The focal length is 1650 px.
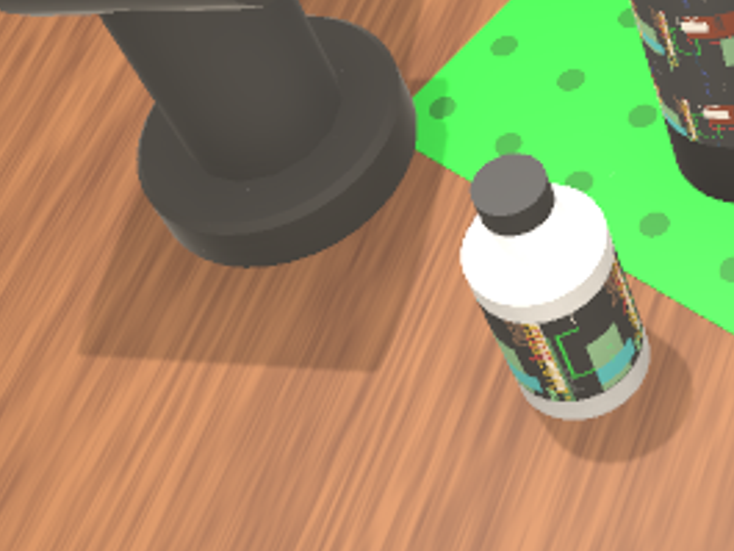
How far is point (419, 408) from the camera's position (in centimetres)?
73.1

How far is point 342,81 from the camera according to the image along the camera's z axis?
32.13 inches

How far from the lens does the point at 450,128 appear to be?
0.822m

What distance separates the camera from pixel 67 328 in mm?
831

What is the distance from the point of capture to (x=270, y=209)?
0.782 meters

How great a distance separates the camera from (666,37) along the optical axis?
2.184 feet

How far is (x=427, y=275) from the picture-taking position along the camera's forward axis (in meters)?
0.774

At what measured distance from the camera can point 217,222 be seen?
0.788 meters
